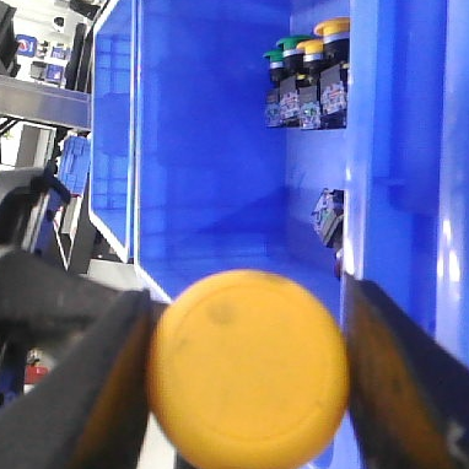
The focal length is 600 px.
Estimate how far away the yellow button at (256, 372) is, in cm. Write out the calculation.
Physical span ≈ 3.4 cm
Edge pixels: (147, 372), (348, 372)
Span in the image = 348 - 147 = 201 px
Distance from the camera = focal length × physical span / span in the image = 600 × 3.4 / 201 = 10.1 cm
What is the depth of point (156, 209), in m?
0.596
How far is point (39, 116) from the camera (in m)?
0.999
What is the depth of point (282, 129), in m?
0.632
